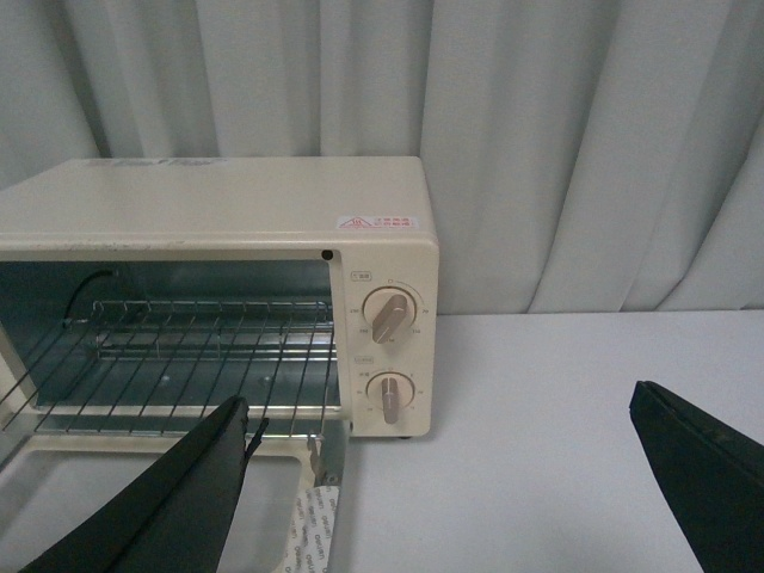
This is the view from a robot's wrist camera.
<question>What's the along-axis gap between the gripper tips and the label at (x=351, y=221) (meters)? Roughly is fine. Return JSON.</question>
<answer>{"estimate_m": 0.23}</answer>
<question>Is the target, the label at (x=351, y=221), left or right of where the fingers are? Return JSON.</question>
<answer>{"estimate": "left"}</answer>
